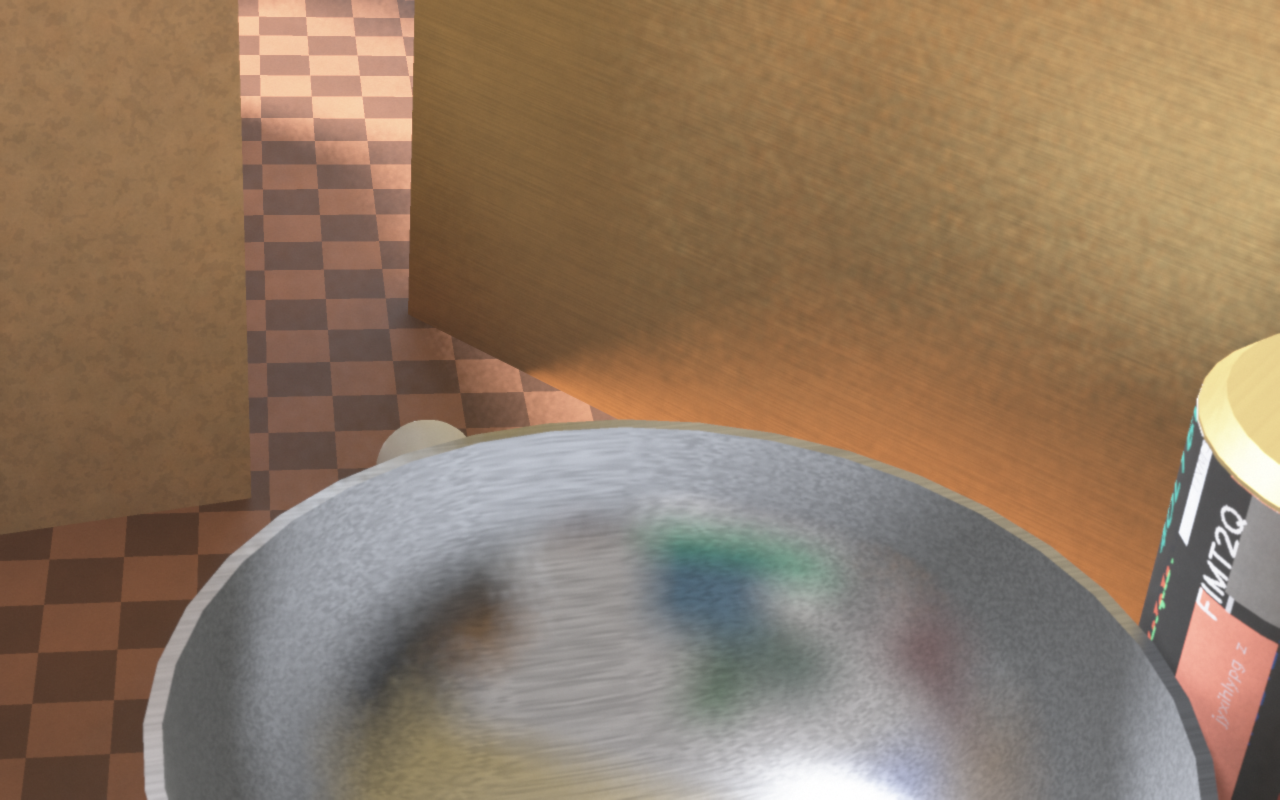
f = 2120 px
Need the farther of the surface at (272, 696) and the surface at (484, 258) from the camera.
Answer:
surface at (484, 258)
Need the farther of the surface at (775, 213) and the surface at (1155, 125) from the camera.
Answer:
surface at (775, 213)
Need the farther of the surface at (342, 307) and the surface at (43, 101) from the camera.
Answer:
surface at (342, 307)
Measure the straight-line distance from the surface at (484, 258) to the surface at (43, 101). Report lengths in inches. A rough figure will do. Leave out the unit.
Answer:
6
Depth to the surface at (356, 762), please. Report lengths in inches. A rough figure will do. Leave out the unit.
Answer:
16
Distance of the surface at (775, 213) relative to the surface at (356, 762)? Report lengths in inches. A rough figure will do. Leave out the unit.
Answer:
6
